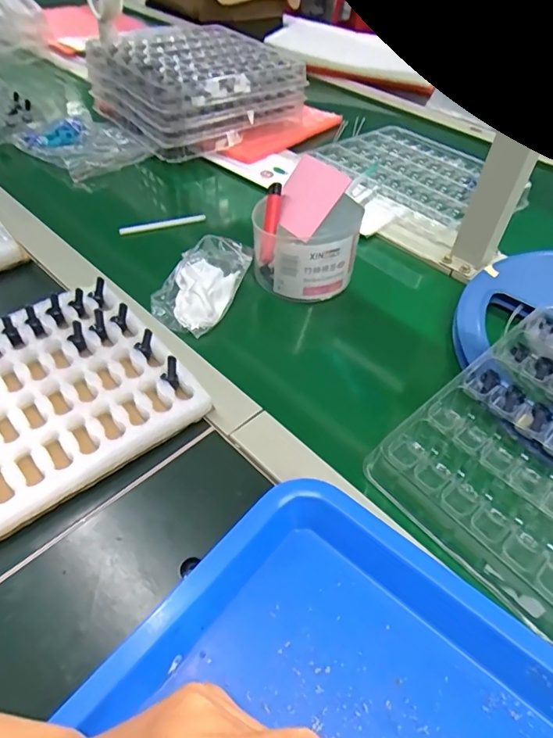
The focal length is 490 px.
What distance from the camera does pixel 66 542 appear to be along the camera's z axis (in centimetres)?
33.0

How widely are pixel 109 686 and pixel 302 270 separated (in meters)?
0.37

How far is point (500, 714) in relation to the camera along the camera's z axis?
0.897 feet

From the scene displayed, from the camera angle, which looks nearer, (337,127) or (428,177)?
(428,177)

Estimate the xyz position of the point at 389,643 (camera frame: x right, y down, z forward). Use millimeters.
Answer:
(68, 166, 296)

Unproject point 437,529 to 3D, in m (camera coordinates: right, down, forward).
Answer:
(0.113, 0.113, 0.344)

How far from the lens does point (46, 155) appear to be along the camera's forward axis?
690 mm

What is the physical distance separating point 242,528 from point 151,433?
0.11 m

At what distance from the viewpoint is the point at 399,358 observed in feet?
2.05

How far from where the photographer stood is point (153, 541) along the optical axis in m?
0.33

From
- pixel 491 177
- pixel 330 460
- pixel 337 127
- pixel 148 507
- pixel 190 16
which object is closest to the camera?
pixel 148 507

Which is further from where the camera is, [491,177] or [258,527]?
[491,177]

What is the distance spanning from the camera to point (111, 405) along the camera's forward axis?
0.38 m

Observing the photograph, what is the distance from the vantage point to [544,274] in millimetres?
540

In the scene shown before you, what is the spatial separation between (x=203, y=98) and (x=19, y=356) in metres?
0.45

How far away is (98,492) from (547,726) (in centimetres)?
31.1

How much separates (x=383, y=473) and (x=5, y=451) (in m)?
0.27

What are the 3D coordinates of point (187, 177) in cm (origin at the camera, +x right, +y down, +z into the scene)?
(-14.0, -30.2, 77.5)

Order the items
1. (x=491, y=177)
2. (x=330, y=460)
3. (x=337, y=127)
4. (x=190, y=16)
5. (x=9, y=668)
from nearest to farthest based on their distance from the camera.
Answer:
(x=9, y=668) < (x=491, y=177) < (x=330, y=460) < (x=337, y=127) < (x=190, y=16)

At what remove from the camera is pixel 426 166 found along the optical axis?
70.6 centimetres

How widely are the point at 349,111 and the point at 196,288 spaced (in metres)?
0.53

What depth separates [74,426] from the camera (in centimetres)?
37.3

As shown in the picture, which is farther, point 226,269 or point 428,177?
point 428,177
